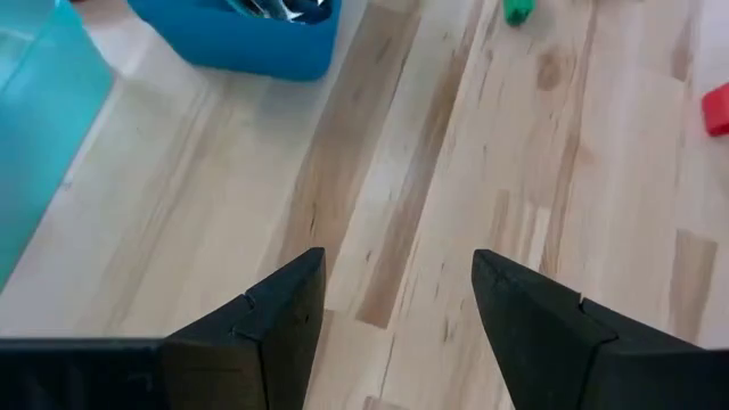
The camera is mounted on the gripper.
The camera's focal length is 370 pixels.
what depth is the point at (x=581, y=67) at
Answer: 29.5 centimeters
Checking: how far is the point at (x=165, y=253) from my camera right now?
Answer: 23.2 centimeters
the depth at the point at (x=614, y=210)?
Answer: 26.7 centimeters
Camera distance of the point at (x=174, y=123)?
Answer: 25.2 centimeters
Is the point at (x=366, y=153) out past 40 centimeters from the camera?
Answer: No
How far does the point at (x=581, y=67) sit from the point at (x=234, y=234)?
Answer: 29.6 centimeters
